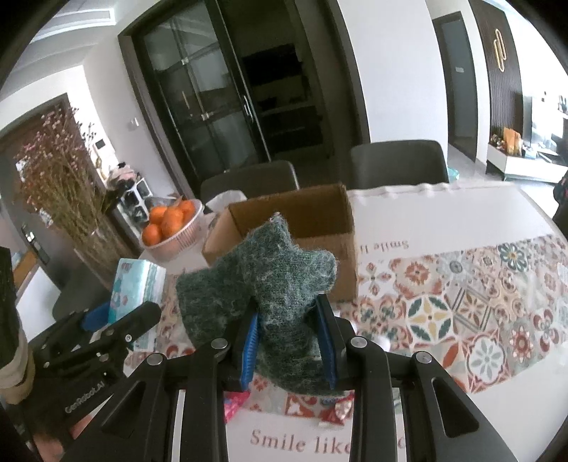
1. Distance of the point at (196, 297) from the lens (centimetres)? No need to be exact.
It's about 13 centimetres away.
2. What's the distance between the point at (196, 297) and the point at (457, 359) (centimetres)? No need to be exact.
approx 36 centimetres
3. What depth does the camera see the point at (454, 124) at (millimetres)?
It's about 2238 millimetres away.
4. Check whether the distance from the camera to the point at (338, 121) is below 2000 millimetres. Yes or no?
yes
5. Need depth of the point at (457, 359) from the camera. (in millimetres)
It's 222 millimetres away.
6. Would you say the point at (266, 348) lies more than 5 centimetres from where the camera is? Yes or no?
yes
